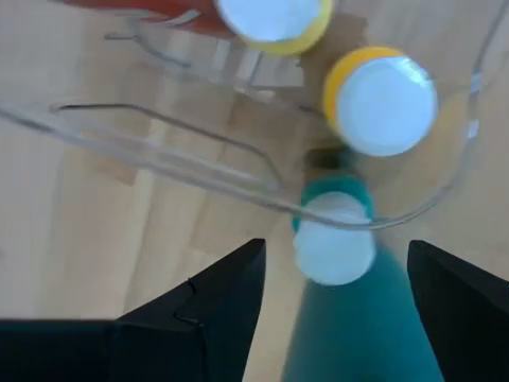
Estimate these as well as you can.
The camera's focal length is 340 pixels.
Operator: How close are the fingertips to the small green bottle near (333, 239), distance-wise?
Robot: 0.6cm.
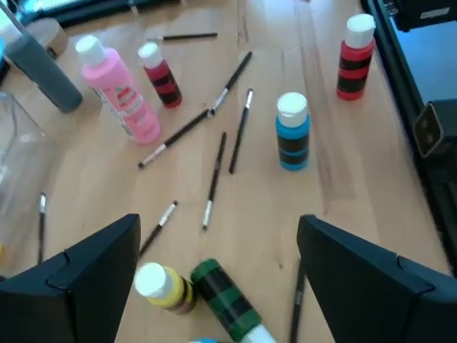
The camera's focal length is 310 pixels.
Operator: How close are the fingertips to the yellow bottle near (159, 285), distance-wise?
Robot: 15.3cm.
